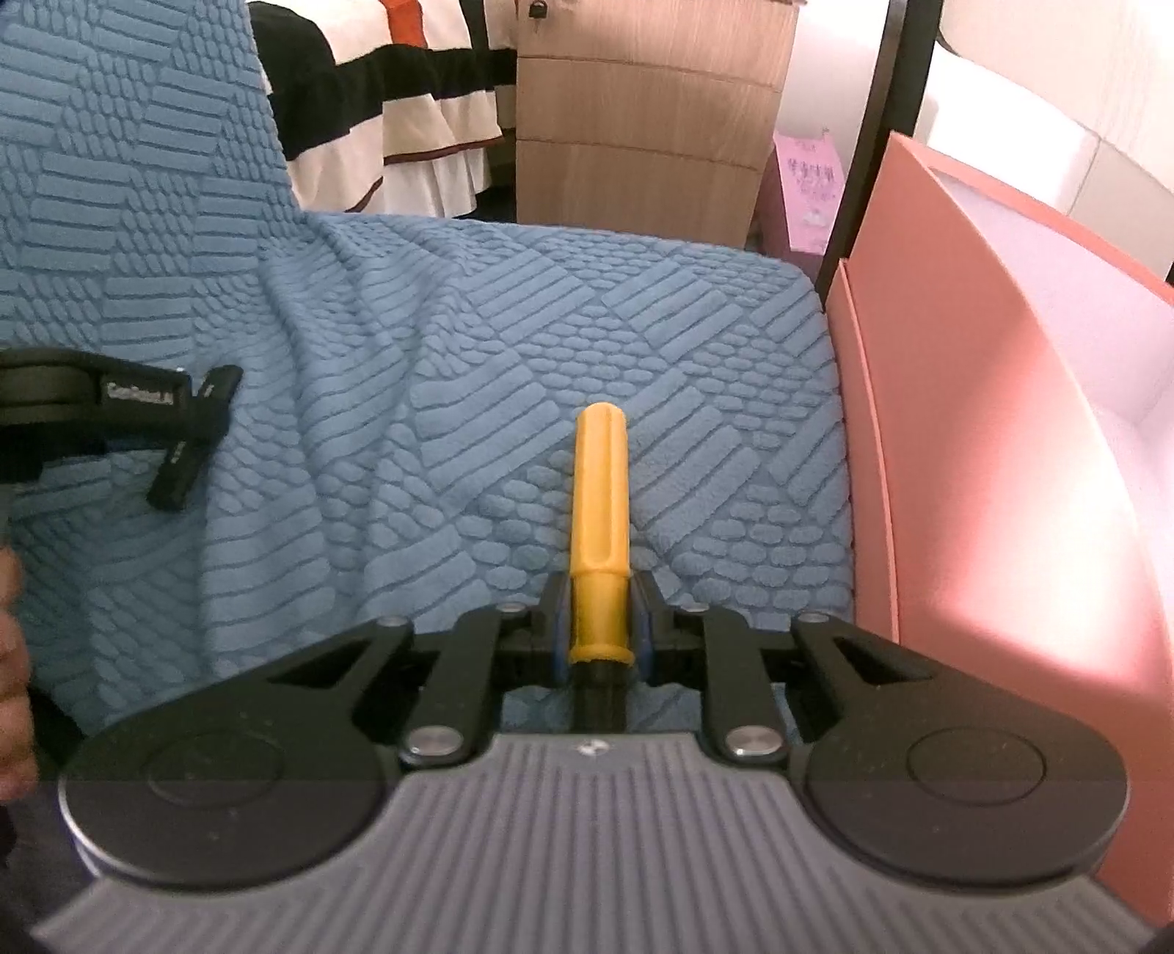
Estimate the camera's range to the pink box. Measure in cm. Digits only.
97.8
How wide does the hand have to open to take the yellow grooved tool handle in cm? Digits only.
1.6
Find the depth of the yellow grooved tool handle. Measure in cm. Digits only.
14.3
